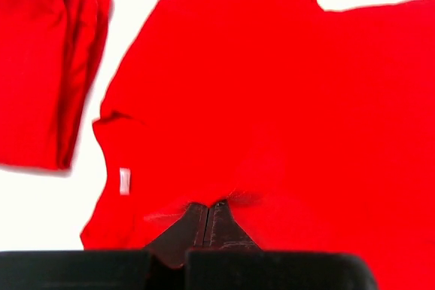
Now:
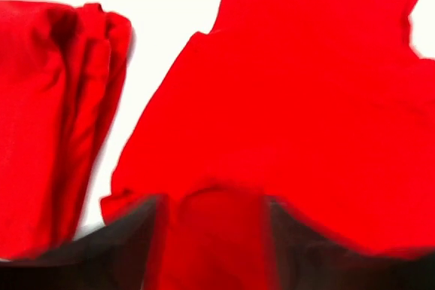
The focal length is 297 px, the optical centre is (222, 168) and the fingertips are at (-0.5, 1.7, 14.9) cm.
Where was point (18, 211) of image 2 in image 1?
[31, 124]
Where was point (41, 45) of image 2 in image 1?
out of view
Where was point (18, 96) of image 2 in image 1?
[30, 33]
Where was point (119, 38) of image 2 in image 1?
[102, 0]
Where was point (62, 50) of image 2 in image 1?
out of view
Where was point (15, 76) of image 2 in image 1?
[29, 16]
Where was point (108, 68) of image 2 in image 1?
[96, 19]
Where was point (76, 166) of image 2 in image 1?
[73, 93]
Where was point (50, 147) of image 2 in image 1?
[56, 71]
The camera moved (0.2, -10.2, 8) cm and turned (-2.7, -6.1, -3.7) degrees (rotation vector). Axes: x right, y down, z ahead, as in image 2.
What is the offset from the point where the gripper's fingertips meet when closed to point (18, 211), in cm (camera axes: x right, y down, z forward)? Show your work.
Match in image 1: (31, 124)
Lens distortion: small
With the camera's turn undone = (31, 124) rotated by (2.7, 6.1, 3.7) degrees = (75, 102)
Parallax in y = 102 - 211 = -109 px
Pixels from centre = 102 - 168 = -66 px
Depth = (focal length * move down - pixels from centre * move ahead) / parallax = (297 * (-10.2) - (-66) * 8) / (-109) = (-3029.4 - (-528)) / (-109) = -2501.4 / (-109) = 22.9 cm
Right of the camera ~ -16.0 cm
Down from the camera ~ 3.3 cm
Offset = (right, down, depth) - fingertips = (-16.0, 3.3, 22.9) - (-0.5, 1.7, 14.9) = (-15.5, 1.6, 8.0) cm
Would the fingertips close on that exact spot? no
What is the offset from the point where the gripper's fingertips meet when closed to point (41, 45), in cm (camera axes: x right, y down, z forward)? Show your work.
Match in image 1: out of view, so can't triangulate
Depth by eye ~ 19.4 cm
Right of the camera ~ -12.0 cm
Down from the camera ~ -8.2 cm
Offset = (right, down, depth) - fingertips = (-12.0, -8.2, 19.4) - (-0.5, 1.7, 14.9) = (-11.5, -9.9, 4.5) cm
Would the fingertips close on that exact spot? no
